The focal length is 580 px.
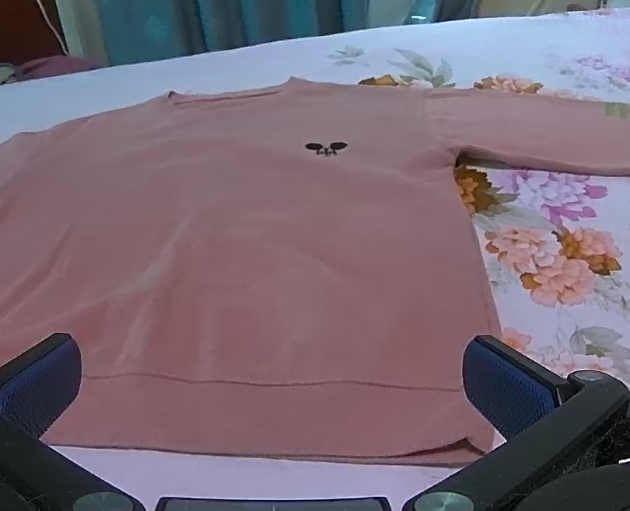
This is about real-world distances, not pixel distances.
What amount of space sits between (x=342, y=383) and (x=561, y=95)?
1.673 ft

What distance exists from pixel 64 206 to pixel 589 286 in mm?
494

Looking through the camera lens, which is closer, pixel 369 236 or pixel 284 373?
pixel 284 373

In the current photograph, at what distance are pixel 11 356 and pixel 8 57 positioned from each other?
1682 millimetres

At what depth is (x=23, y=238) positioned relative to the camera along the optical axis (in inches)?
20.29

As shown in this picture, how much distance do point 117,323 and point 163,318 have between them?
1.39 inches

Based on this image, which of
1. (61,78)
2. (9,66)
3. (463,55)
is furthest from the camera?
(9,66)

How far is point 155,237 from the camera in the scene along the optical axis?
0.502 meters

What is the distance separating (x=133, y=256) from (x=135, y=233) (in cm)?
3.7

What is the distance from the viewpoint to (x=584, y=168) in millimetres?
532

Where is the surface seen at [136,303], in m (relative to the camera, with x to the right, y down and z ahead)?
(-0.135, 0.038, 0.428)

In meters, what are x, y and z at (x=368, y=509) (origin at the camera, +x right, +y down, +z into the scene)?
(0.006, 0.029, 0.061)

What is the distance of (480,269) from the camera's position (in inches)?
17.03

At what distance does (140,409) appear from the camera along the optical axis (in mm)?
352

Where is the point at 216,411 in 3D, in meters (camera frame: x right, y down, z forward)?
(-0.060, 0.098, 0.351)

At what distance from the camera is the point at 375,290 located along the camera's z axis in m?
0.427

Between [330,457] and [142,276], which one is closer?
[330,457]

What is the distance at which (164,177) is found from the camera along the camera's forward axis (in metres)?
0.590

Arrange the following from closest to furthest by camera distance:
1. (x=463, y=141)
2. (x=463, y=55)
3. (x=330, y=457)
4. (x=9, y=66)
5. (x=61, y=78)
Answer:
(x=330, y=457)
(x=463, y=141)
(x=463, y=55)
(x=61, y=78)
(x=9, y=66)

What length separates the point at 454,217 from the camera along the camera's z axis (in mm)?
488

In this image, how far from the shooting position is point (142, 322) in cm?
41.2

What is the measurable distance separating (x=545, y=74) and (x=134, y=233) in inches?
22.56

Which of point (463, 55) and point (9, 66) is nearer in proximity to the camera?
point (463, 55)
